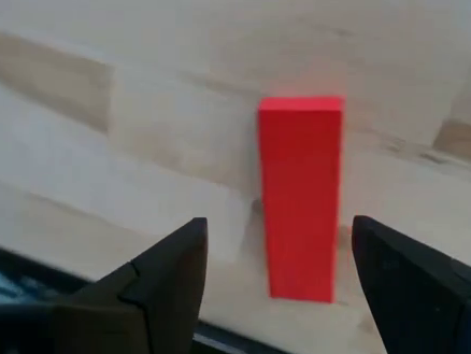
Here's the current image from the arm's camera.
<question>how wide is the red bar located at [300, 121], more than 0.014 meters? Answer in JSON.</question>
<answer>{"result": true}</answer>
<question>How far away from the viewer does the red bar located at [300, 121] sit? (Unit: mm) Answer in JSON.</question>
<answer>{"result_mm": 119}</answer>
